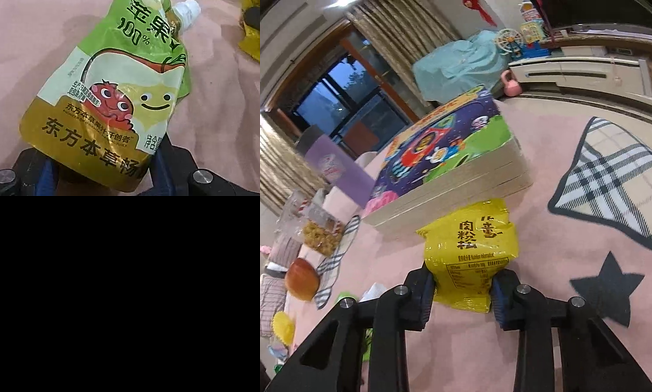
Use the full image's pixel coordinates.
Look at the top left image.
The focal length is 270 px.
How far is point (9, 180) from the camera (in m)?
0.075
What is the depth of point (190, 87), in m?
0.161
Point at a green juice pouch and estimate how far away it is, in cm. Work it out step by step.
Pixel: (116, 85)
Edge pixels: (71, 52), (171, 114)
Apparent span = sqrt((171 - 71)**2 + (114 - 52)**2) = 118 px
True span ~ 4.9 cm
Distance from the camera = focal length * true span / apparent span = 270 * 4.9 / 118 = 11.2 cm
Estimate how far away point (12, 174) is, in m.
0.078
